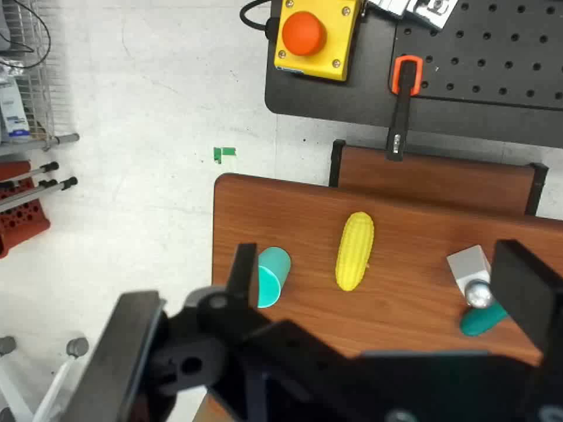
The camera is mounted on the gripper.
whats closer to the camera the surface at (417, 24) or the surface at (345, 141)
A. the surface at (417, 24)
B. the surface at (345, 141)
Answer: A. the surface at (417, 24)
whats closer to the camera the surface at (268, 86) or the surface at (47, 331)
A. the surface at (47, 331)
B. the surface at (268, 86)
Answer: B. the surface at (268, 86)
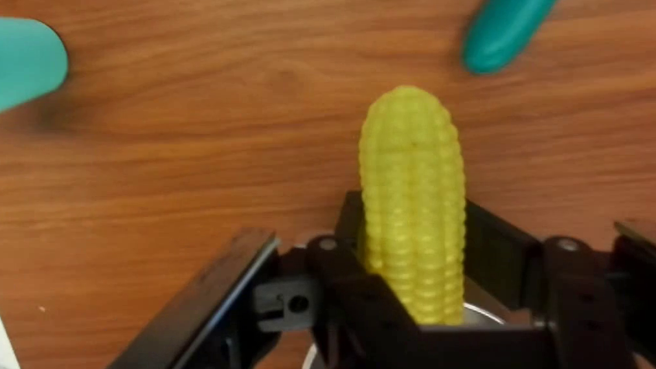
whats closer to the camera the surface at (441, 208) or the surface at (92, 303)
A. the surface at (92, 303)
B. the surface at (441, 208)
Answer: B. the surface at (441, 208)
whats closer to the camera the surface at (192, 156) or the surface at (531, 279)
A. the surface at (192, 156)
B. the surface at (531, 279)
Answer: B. the surface at (531, 279)
